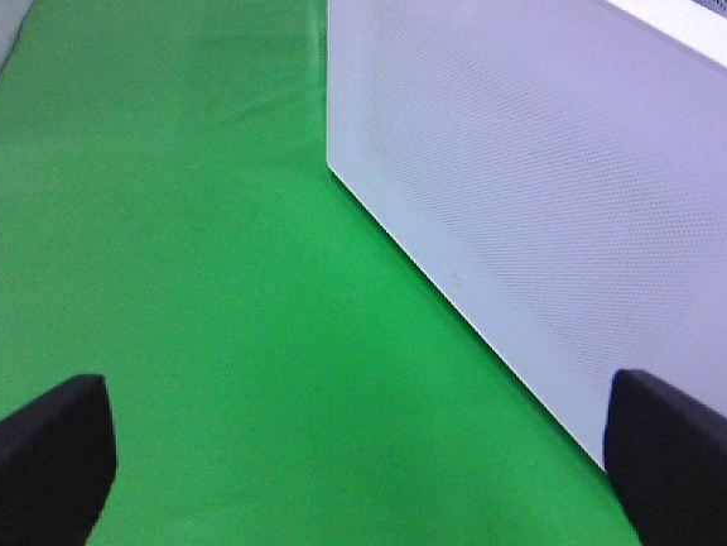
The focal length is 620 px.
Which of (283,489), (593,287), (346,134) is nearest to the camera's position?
(593,287)

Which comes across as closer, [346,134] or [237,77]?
[346,134]

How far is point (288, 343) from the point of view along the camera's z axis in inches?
17.00

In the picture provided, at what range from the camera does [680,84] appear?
0.23 meters

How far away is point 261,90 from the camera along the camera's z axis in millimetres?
622

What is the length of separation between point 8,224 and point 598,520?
476mm

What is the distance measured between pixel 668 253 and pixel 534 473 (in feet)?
0.56

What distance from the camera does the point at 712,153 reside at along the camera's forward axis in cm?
23.2

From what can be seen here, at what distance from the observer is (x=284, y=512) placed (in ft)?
1.18

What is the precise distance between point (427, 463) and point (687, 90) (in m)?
0.25

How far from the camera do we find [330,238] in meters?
0.49

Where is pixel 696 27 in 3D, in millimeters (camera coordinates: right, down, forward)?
(124, -91, 231)

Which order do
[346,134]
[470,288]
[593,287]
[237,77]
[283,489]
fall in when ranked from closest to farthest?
[593,287]
[283,489]
[470,288]
[346,134]
[237,77]

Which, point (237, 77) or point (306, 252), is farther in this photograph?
point (237, 77)

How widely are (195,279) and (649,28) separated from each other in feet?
1.13

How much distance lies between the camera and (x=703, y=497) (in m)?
0.09

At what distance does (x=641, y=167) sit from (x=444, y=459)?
0.682ft

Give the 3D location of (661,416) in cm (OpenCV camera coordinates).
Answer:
(4.8, 2.3, 10.3)

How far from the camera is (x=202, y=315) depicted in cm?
44.7

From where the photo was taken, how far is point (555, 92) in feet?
0.93

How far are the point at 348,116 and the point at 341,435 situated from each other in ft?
0.76

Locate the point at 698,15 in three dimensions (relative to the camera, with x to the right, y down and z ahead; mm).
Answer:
(128, -98, 237)

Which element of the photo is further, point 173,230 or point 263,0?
point 263,0
